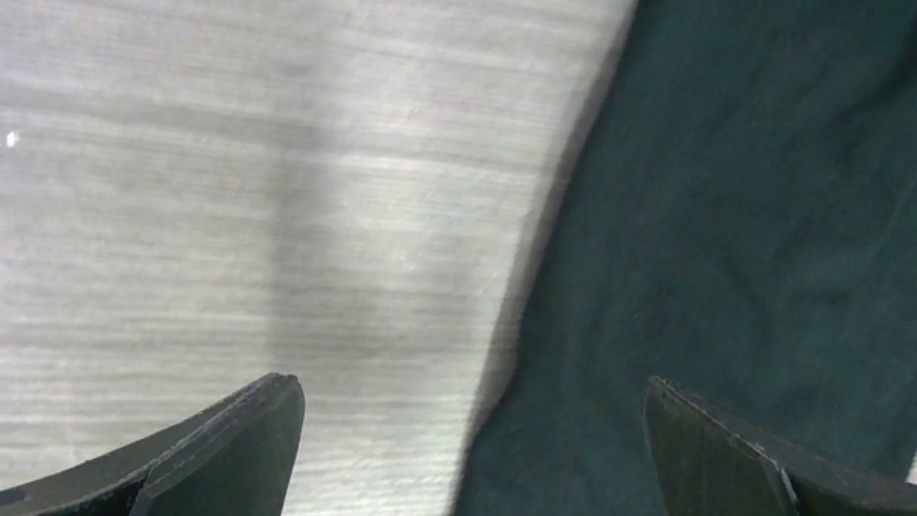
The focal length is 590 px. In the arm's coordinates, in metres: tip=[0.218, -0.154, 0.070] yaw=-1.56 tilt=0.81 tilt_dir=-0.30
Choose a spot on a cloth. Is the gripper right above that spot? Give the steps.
Cloth: pixel (756, 246)
Spot straight below the gripper: (421, 352)
Error right in the picture ≈ 0.126 m
Error up in the picture ≈ 0.037 m
Picture right, in the arm's axes = (cos(yaw), sin(yaw)) = (cos(-1.56), sin(-1.56)) = (0.011, -1.000)
Picture up, in the arm's axes = (-sin(yaw), cos(yaw)) = (1.000, 0.011)
Move = error right × picture right + error up × picture up = 0.126 × (0.011, -1.000) + 0.037 × (1.000, 0.011) = (0.038, -0.126) m
Target = tip + move = (0.218, -0.154) + (0.038, -0.126) = (0.256, -0.280) m
Length of the move = √(0.038² + (-0.126)²) = 0.132 m
Lined up (within 0.02 m)? 0.132 ≥ 0.02, so no
